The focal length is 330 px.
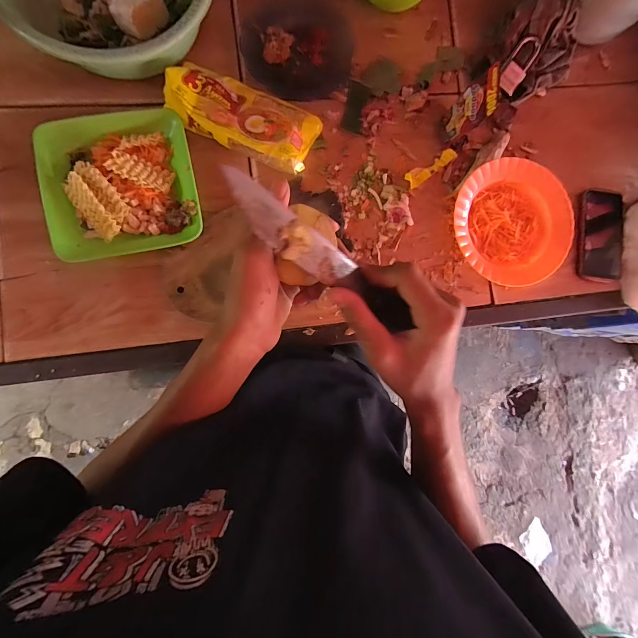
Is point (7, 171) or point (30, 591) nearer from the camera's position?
point (30, 591)

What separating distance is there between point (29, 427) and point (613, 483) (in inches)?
104.67

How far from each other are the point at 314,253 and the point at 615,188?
0.73 metres

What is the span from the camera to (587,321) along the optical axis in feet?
3.58

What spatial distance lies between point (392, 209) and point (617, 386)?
1.82 metres

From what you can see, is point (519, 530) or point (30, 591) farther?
point (519, 530)

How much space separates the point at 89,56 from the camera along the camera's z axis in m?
0.46

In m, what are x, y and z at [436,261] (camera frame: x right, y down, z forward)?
(0.209, -0.101, 0.584)

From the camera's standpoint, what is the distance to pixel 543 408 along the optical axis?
1.60 m

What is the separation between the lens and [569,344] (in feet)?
5.20

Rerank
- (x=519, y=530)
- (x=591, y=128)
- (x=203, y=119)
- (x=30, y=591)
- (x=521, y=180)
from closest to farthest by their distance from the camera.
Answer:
(x=30, y=591)
(x=203, y=119)
(x=521, y=180)
(x=591, y=128)
(x=519, y=530)

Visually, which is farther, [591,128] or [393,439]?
[591,128]

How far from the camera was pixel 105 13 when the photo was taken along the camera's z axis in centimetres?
50.5

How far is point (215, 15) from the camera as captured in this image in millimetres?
571

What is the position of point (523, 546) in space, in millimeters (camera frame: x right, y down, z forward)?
(939, 1046, 1515)

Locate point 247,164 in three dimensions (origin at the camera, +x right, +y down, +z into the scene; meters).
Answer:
(-0.122, -0.263, 0.561)

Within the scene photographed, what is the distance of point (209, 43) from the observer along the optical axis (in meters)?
0.58

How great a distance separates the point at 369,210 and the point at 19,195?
0.57m

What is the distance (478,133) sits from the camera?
60.3 cm

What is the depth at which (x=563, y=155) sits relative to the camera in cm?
68.0

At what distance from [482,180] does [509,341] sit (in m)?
1.26

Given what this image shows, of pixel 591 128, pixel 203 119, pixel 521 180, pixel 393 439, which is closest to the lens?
pixel 393 439

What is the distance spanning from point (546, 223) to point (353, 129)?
0.39 meters
